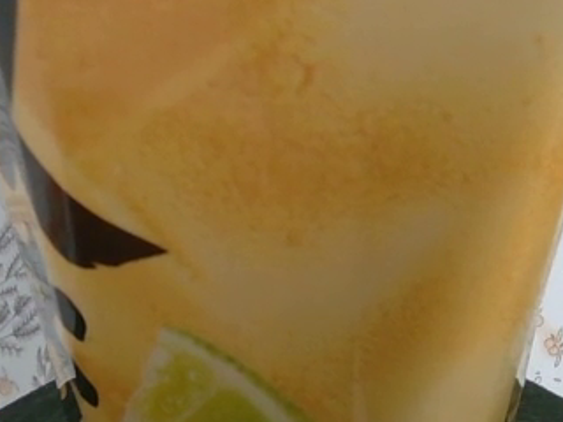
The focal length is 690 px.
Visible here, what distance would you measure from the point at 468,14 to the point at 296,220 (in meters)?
0.020

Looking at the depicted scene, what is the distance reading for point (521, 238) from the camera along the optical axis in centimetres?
6.3

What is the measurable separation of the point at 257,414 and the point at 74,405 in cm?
2.4

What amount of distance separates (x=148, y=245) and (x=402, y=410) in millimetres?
30

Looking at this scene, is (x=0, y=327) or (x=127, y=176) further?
(x=0, y=327)

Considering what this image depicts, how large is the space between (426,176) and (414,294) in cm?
1.1

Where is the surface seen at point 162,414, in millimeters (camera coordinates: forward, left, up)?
(67, 12, -20)

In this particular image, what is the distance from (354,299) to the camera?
0.196ft

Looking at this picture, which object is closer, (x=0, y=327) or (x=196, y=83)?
(x=196, y=83)

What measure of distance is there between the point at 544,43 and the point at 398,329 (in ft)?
0.089

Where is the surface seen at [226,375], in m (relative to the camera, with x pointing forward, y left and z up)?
(0.063, 0.005, -0.015)

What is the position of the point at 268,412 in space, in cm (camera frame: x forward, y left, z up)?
(6.4, 0.1, -1.9)

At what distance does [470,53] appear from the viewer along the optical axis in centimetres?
5.3

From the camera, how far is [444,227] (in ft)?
0.192

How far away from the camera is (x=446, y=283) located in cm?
6.1

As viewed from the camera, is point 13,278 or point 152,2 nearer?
point 152,2

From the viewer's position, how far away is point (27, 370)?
43.0cm

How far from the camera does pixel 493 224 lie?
2.37 inches

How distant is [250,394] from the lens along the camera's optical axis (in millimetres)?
64

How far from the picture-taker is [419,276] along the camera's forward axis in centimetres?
6.0

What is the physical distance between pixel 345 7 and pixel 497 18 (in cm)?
1.2
